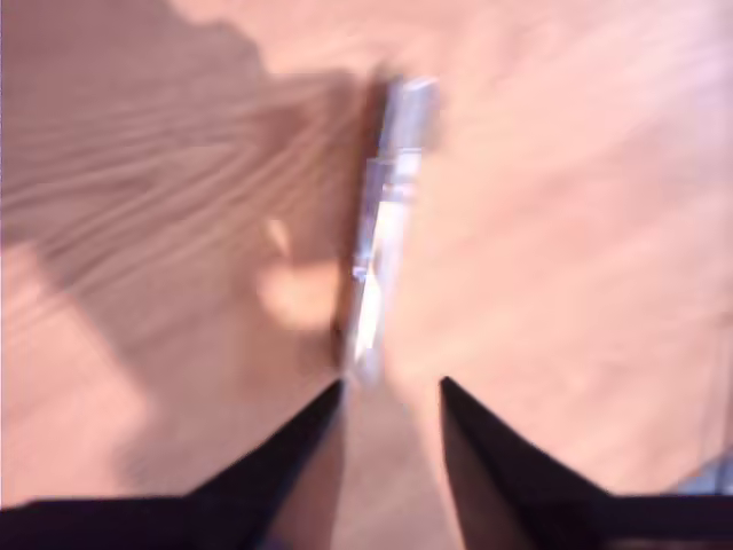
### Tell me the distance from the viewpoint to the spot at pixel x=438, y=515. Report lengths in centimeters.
approx. 25.0 centimeters

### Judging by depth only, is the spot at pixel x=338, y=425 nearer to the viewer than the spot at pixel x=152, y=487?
yes

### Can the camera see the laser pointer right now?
yes

